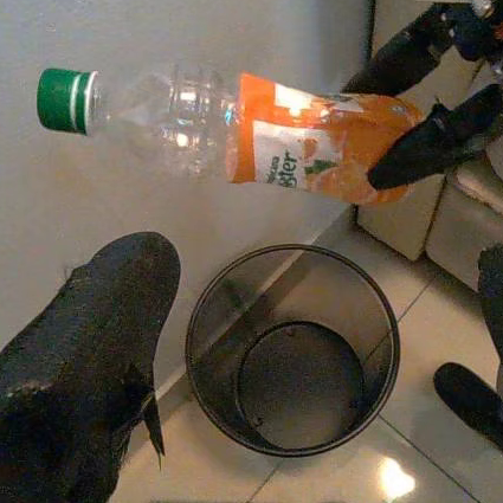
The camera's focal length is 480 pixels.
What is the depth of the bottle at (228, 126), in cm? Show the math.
True size ≈ 16.2 cm
Edges: (37, 96), (385, 152)
Apparent size = √((385 − 37)² + (152 − 96)²) = 352 px
Depth = focal length × true size / apparent size = 480 × 16.2 / 352 = 22.1 cm
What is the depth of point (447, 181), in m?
0.661
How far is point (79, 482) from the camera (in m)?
0.066
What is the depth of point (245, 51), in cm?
43.9
